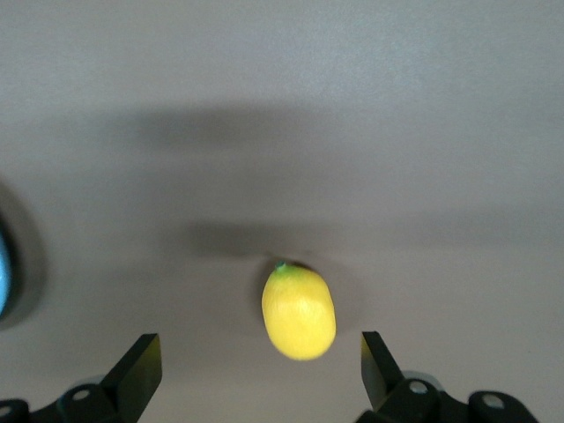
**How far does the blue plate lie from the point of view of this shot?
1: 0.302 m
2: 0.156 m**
1: 0.302 m

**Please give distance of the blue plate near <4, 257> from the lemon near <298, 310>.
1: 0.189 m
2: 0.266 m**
2: 0.266 m

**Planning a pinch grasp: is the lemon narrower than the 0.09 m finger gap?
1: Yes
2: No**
1: Yes

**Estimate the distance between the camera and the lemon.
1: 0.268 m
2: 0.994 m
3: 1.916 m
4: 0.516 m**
1: 0.268 m

